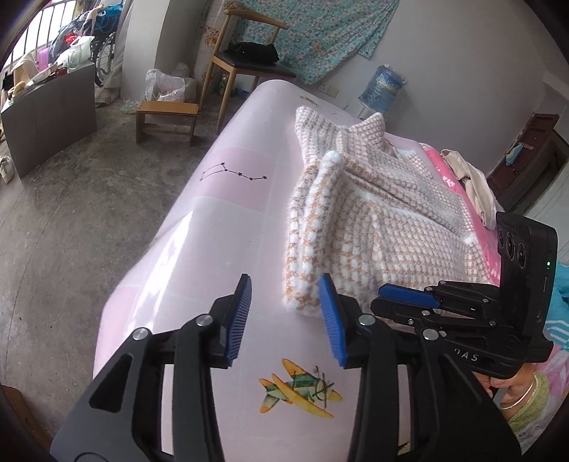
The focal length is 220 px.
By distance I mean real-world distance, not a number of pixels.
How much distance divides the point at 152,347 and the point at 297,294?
0.386ft

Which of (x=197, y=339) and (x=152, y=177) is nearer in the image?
(x=197, y=339)

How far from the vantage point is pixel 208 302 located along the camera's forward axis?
15.3cm

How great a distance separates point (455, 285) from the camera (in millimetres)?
167

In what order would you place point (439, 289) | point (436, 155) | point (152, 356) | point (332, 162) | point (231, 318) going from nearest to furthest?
point (152, 356) → point (231, 318) → point (439, 289) → point (332, 162) → point (436, 155)

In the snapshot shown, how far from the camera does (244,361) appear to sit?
136mm

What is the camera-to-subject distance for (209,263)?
0.17m

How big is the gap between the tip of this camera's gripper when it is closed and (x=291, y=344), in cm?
6.4

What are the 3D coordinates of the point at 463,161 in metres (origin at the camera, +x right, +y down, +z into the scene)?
(0.681, -0.252, 0.607)

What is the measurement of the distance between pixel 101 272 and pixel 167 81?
1.12 metres

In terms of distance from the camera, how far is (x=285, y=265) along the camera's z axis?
7.60 inches

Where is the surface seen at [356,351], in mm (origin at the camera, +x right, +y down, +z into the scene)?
(25, 45, 67)

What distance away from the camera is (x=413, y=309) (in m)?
0.15

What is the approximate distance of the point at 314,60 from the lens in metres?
1.33

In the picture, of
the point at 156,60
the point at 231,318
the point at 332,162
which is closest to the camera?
the point at 231,318

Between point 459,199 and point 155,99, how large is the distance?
1.51 m

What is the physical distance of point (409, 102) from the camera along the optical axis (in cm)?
150.9

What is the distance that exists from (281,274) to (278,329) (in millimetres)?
48

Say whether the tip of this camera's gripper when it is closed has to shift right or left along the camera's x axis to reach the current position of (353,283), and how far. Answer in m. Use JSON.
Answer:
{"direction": "right", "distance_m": 0.063}

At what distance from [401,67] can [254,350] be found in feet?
6.81

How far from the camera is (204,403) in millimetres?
42

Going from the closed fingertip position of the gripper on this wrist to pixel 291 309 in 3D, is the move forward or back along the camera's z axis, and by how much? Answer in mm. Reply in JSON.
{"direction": "forward", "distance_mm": 43}

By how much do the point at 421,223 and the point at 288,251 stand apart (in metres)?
0.20

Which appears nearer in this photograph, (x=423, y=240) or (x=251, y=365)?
(x=251, y=365)

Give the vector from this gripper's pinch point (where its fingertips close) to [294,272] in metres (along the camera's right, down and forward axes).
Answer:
(0.007, 0.003, 0.047)

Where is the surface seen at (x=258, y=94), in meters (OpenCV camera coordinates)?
(-0.066, -0.313, 0.446)
